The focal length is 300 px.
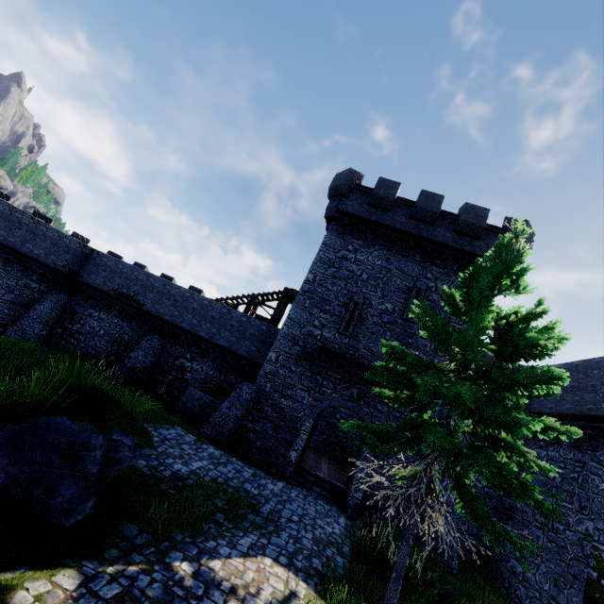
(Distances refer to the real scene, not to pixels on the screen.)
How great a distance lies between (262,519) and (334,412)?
13900 mm

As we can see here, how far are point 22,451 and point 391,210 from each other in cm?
1794

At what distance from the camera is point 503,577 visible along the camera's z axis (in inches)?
542

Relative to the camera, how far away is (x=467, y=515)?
622cm

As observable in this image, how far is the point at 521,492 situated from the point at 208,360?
17.5m

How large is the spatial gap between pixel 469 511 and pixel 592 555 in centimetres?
825

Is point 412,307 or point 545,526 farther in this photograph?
point 545,526

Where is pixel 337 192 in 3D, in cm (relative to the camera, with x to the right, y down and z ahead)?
(215, -662, 1834)

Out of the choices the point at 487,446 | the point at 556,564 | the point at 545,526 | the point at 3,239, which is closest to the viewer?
the point at 487,446

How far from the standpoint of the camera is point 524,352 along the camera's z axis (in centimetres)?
704

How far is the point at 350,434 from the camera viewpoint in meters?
21.9

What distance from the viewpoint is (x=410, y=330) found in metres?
16.0

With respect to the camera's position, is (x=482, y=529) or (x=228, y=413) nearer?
(x=482, y=529)

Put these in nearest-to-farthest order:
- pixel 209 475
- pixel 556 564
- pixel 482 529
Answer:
pixel 482 529 → pixel 209 475 → pixel 556 564

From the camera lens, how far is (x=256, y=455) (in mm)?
14281

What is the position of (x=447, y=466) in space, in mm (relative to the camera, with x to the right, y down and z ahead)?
(3500, 3954, 7250)

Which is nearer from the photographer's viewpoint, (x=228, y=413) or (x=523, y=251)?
(x=523, y=251)

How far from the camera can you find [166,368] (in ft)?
65.9

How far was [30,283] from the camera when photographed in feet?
70.1

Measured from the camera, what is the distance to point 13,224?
20391 mm

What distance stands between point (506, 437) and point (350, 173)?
52.0 ft

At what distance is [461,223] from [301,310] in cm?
1007

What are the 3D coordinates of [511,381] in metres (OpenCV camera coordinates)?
(4.49, 1.70, 6.45)
